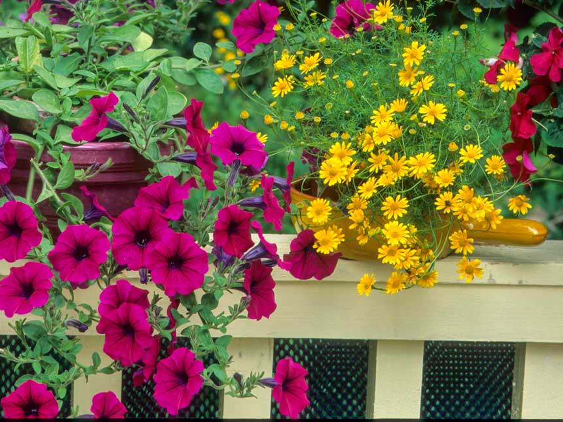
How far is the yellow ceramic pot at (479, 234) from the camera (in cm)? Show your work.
Endpoints: (292, 202), (547, 236)
Actual size ≈ 29.6 cm
Apparent size = √((547 − 292)² + (236 − 202)²) = 257 px
Focal length ≈ 3200 px
Depth = focal length × actual size ÷ apparent size = 3200 × 29.6 ÷ 257 = 368.6 cm
